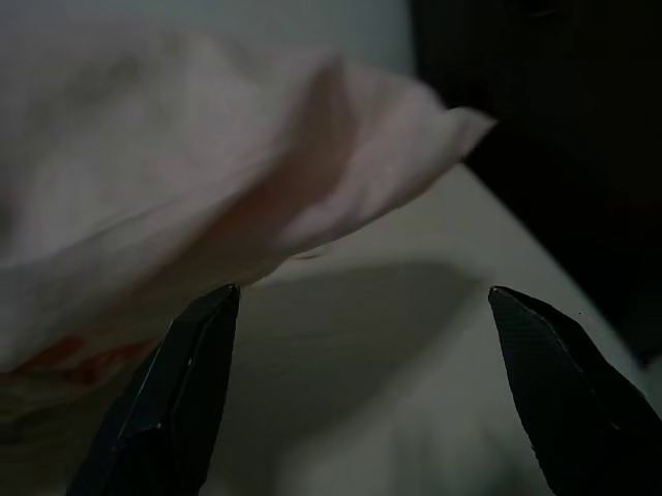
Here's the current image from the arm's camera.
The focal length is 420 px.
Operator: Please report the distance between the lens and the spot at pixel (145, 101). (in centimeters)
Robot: 16 centimeters
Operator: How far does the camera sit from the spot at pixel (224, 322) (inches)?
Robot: 4 inches
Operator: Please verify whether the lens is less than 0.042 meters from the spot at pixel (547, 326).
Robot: no
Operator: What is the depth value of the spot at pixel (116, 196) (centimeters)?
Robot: 13 centimeters
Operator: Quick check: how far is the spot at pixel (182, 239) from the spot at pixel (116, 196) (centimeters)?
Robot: 3 centimeters
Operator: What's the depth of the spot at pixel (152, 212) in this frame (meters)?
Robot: 0.13 meters
